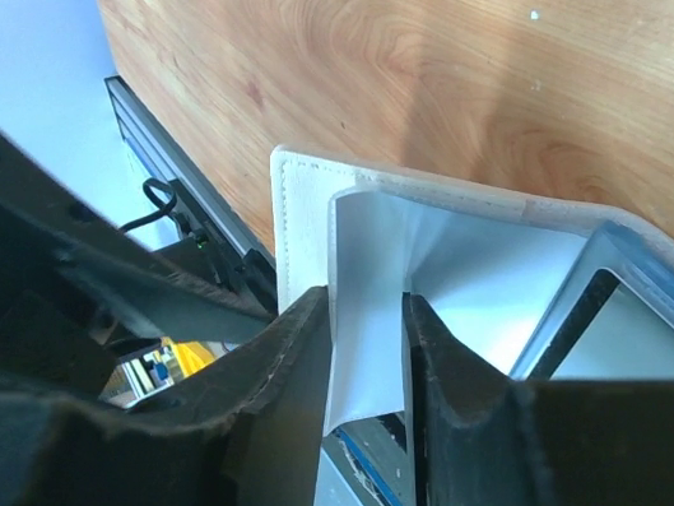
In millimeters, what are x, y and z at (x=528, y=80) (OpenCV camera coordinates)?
(47, -42, 128)

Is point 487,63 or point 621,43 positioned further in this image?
point 487,63

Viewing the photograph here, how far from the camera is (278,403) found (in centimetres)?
8.3

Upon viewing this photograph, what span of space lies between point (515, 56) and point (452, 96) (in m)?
0.03

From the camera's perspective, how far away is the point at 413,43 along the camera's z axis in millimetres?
160

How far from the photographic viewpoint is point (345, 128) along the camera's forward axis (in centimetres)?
21.4

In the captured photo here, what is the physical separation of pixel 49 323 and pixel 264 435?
0.16 meters

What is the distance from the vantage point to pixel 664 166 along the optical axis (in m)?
0.11

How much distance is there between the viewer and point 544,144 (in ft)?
0.43

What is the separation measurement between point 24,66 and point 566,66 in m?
0.62

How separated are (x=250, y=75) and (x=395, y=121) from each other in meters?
0.12

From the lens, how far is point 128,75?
53.8 centimetres

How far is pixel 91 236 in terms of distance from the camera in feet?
0.63

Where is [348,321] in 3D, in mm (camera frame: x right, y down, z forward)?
(3, 18, 142)

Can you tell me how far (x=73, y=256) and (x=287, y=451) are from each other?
13.1 centimetres

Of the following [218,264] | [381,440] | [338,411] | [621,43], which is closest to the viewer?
[621,43]

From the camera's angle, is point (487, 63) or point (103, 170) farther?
point (103, 170)

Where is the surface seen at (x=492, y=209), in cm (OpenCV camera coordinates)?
(3.5, -1.0, 11.9)

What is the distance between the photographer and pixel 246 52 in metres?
0.27

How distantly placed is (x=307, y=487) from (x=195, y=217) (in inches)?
15.00

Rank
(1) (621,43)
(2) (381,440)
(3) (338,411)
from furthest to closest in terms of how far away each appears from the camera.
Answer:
(2) (381,440), (3) (338,411), (1) (621,43)

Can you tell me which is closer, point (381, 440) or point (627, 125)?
point (627, 125)

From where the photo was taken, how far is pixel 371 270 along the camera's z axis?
0.13m
